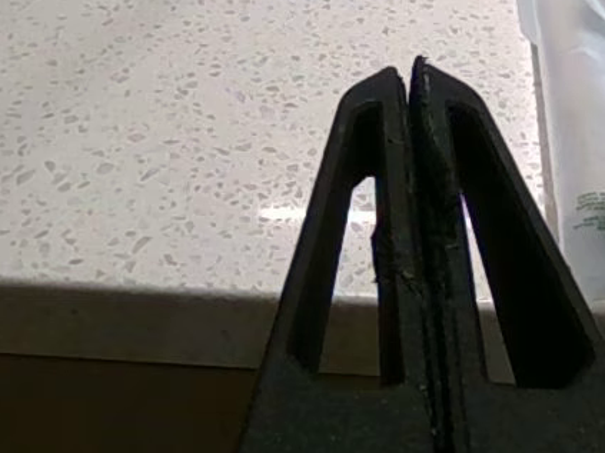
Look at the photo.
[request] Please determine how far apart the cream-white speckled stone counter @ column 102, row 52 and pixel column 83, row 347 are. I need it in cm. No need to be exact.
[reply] about 12 centimetres
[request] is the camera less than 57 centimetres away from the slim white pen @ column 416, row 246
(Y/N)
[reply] I can't spot any slim white pen.
